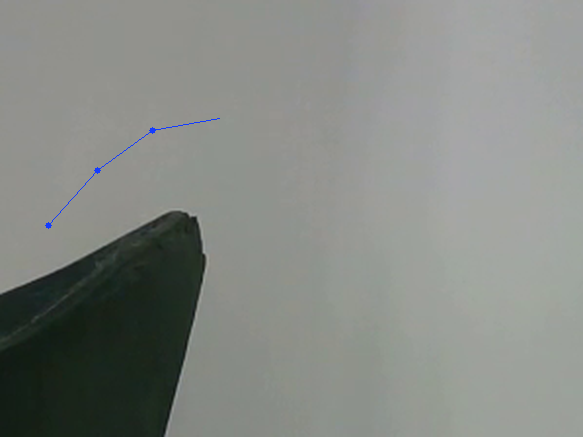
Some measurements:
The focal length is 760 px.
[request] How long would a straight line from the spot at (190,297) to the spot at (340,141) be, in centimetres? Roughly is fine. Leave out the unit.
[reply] 35
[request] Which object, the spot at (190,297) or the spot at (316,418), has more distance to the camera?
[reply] spot at (316,418)
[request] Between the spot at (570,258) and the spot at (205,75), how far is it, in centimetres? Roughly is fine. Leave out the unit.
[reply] 26
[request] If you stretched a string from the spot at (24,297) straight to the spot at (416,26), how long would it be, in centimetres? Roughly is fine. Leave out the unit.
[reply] 48
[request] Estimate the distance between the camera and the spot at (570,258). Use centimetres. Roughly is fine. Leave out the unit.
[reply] 46
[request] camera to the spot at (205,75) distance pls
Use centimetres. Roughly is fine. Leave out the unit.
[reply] 51
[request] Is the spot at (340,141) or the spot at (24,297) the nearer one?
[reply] spot at (24,297)
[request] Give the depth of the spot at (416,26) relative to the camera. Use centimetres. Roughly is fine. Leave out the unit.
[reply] 55
